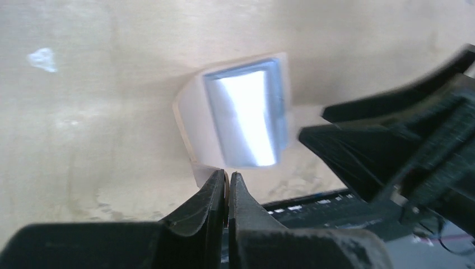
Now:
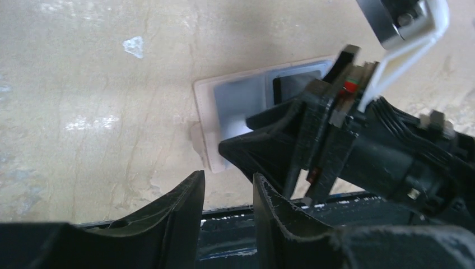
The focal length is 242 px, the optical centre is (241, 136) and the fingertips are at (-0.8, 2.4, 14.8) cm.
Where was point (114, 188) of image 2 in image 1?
[59, 211]
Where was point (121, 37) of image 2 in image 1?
[23, 50]
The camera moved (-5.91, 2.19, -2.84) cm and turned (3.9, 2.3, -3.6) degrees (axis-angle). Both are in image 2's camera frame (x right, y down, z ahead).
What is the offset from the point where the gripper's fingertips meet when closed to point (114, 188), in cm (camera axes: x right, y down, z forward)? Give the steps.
Match in image 1: (59, 211)
Lens distortion: small
Corrected for the turn = (59, 211) rotated by (-3.9, -2.3, 3.6) degrees = (34, 220)
Parallax in x = 34 - 114 = -80 px
Pixels from centre = 34 - 241 = -207 px
Depth = (focal length · move right - pixels from centre · move ahead) / parallax = (242 · (-5.91) - (-207) · (-2.84)) / (-80) = (-1430.22 - 587.88) / (-80) = -2018.1 / (-80) = 25.2 cm
Right of the camera ≈ -13.4 cm
Down from the camera ≈ 5.4 cm
From the fingertips = (right, down, depth) - fingertips = (-13.4, 5.4, 25.2) - (-0.8, 2.4, 14.8) = (-12.6, 3.0, 10.4) cm
Between the fingers? no
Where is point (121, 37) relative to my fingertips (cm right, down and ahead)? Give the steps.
Match in image 1: (23, 50)
Lens distortion: small
Corrected for the turn = (23, 50) rotated by (-3.9, -2.3, 3.6) degrees = (16, 51)
Parallax in x = 16 - 121 = -105 px
Pixels from centre = 16 - 241 = -225 px
Depth = (focal length · move right - pixels from centre · move ahead) / parallax = (242 · (-5.91) - (-225) · (-2.84)) / (-105) = (-1430.22 - 639) / (-105) = -2069.22 / (-105) = 19.7 cm
Right of the camera ≈ -9.9 cm
Down from the camera ≈ -8.2 cm
From the fingertips = (right, down, depth) - fingertips = (-9.9, -8.2, 19.7) - (-0.8, 2.4, 14.8) = (-9.1, -10.6, 4.9) cm
Between the fingers? no
